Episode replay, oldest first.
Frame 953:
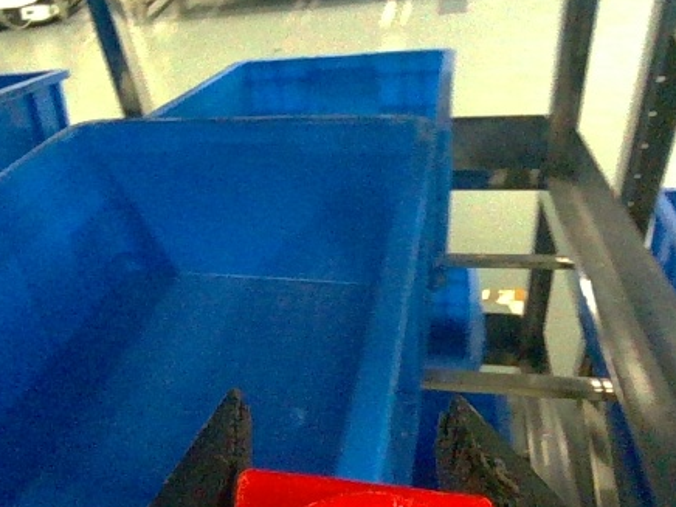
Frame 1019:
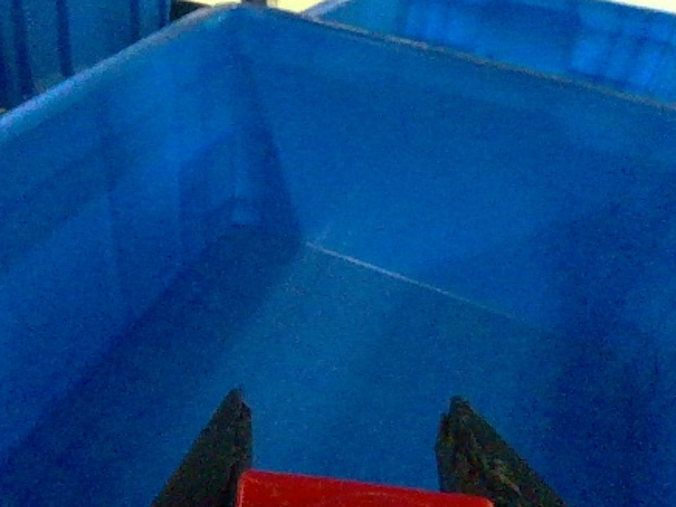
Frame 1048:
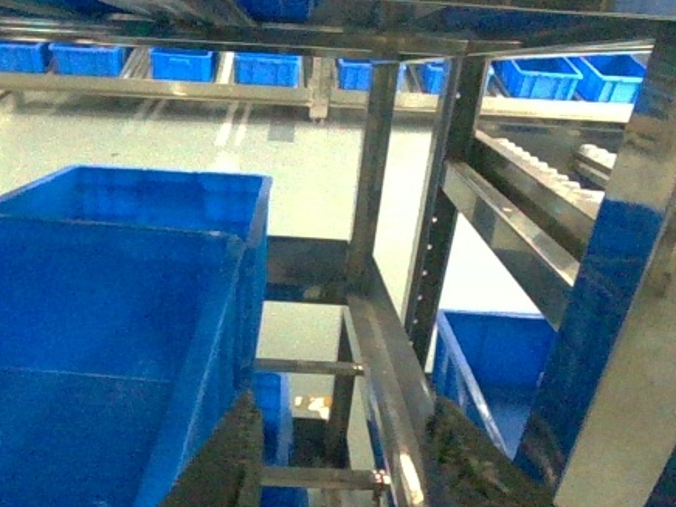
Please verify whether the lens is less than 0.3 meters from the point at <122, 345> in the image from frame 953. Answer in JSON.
{"value": false}
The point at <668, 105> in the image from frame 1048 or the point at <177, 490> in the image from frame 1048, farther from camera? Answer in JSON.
{"value": "point at <668, 105> in the image from frame 1048"}
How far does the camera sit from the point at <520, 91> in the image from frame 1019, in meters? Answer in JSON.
{"value_m": 0.353}
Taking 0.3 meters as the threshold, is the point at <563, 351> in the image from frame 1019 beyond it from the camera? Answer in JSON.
{"value": true}
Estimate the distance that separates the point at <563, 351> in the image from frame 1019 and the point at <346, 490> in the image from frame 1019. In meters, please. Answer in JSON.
{"value_m": 0.369}
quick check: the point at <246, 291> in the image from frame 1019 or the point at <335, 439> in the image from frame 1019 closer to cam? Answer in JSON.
{"value": "point at <335, 439> in the image from frame 1019"}
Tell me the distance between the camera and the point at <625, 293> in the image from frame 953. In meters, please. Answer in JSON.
{"value_m": 0.607}
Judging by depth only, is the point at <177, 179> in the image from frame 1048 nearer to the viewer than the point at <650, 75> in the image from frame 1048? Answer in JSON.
{"value": false}
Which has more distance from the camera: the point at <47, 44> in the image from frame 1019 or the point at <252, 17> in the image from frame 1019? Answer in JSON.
{"value": "point at <47, 44> in the image from frame 1019"}
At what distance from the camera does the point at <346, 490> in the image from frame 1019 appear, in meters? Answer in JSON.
{"value_m": 0.074}
